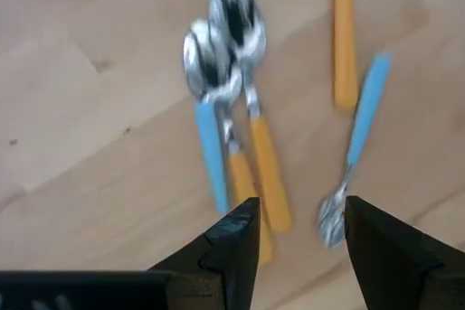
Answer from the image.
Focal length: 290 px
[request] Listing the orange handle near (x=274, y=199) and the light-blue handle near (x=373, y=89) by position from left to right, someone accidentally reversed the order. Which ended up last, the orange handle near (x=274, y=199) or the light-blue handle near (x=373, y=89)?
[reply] the orange handle
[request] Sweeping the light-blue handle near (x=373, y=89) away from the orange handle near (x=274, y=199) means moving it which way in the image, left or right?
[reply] right
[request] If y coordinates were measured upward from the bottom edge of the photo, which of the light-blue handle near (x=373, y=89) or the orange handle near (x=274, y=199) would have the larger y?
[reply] the light-blue handle
